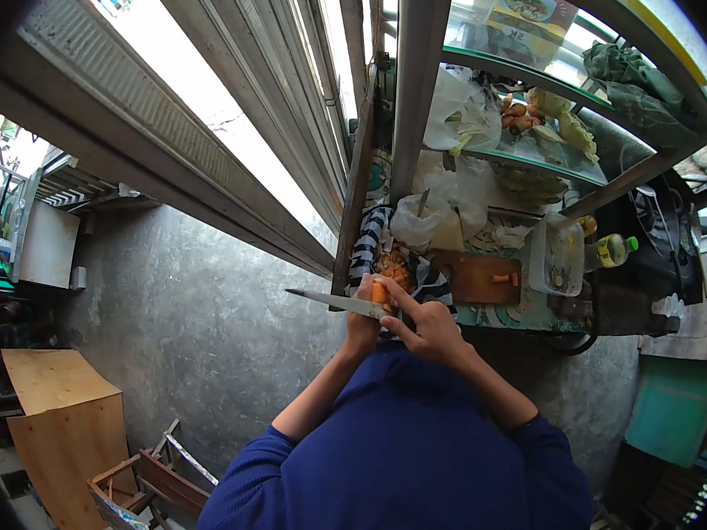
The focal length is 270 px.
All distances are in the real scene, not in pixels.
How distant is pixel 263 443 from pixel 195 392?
1502mm

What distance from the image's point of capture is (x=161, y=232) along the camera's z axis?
1548mm

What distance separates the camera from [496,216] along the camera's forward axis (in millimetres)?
604

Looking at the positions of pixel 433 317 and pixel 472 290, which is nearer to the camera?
pixel 433 317

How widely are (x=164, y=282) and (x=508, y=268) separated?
6.028ft

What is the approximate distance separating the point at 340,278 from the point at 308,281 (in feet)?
3.065

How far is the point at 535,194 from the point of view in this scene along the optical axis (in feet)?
1.675

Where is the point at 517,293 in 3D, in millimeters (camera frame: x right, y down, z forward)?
(397, 65, 569)

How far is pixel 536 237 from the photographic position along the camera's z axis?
565mm

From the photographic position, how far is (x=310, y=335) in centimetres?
134.7

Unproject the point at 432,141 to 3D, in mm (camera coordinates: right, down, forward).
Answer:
(121, -194, 380)

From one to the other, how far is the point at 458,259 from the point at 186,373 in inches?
66.58

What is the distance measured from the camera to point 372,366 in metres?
0.456

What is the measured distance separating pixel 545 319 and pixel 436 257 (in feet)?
1.121

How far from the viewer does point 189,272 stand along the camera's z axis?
1462 mm

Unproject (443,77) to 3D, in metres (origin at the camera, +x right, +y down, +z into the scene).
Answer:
(0.141, -0.300, 0.338)

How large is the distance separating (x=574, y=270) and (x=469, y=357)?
0.476m

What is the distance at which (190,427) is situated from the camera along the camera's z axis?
135.4 cm

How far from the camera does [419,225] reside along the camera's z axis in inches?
19.20
